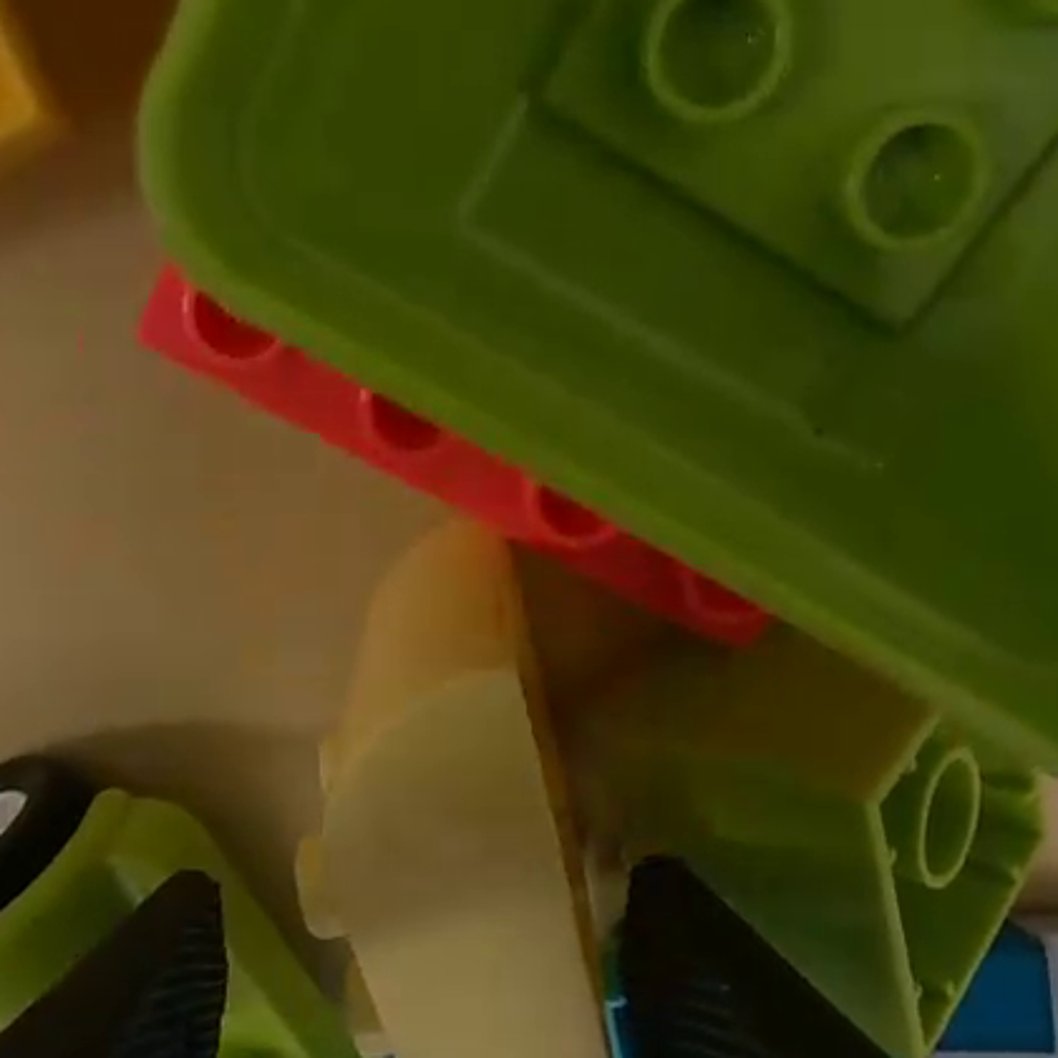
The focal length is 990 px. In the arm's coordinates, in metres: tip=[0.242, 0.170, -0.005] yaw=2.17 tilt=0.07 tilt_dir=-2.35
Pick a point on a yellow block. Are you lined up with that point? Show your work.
Yellow block: pixel (464, 935)
Where the gripper would land: (427, 920)
Offset right in the image ≈ 0.004 m
Offset up in the image ≈ 0.006 m
Image right, in the arm's axes = (cos(yaw), sin(yaw)) = (cos(2.17), sin(2.17)) = (-0.564, 0.826)
Image up, in the arm's axes = (-sin(yaw), cos(yaw)) = (-0.826, -0.564)
Move = offset right × image right + offset up × image up = 0.004 × (-0.564, 0.826) + 0.006 × (-0.826, -0.564) = (-0.007, 0.000) m
Goal = tip + move = (0.242, 0.170) + (-0.007, 0.000) = (0.235, 0.170) m
Length of the move = √((-0.007)² + 0.000²) = 0.007 m
Lined up (within 0.02 m)? 0.007 < 0.02, so yes
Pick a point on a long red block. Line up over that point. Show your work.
Long red block: pixel (414, 454)
Where the gripper would land: (427, 920)
Offset right in the image ≈ -0.001 m
Offset up in the image ≈ 0.045 m
Image right, in the arm's axes = (cos(yaw), sin(yaw)) = (cos(2.17), sin(2.17)) = (-0.564, 0.826)
Image up, in the arm's axes = (-sin(yaw), cos(yaw)) = (-0.826, -0.564)
Move = offset right × image right + offset up × image up = -0.001 × (-0.564, 0.826) + 0.045 × (-0.826, -0.564) = (-0.037, -0.026) m
Goal = tip + move = (0.242, 0.170) + (-0.037, -0.026) = (0.205, 0.144) m
Length of the move = √((-0.037)² + (-0.026)²) = 0.045 m
Lined up already (within 0.02 m)? 0.045 ≥ 0.02, so no
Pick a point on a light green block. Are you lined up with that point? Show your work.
Light green block: pixel (779, 832)
Where the gripper would land: (427, 920)
Offset right in the image ≈ 0.030 m
Offset up in the image ≈ 0.014 m
Image right, in the arm's axes = (cos(yaw), sin(yaw)) = (cos(2.17), sin(2.17)) = (-0.564, 0.826)
Image up, in the arm's axes = (-sin(yaw), cos(yaw)) = (-0.826, -0.564)
Move = offset right × image right + offset up × image up = 0.030 × (-0.564, 0.826) + 0.014 × (-0.826, -0.564) = (-0.028, 0.017) m
Goal = tip + move = (0.242, 0.170) + (-0.028, 0.017) = (0.214, 0.187) m
Length of the move = √((-0.028)² + 0.017²) = 0.033 m
Lined up (within 0.02 m)? 0.033 ≥ 0.02, so no
